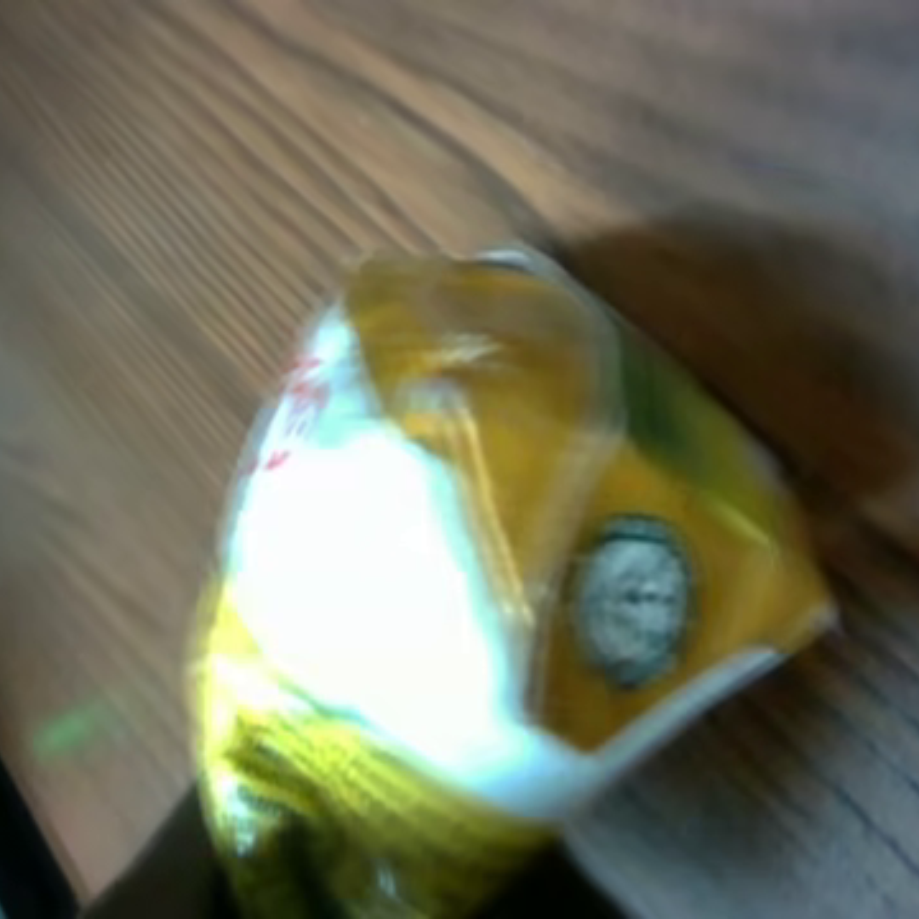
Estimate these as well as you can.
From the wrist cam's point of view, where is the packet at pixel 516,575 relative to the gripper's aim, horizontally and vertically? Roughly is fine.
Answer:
Right 14 millimetres and up 33 millimetres.
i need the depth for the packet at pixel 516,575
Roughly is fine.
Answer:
69 millimetres.
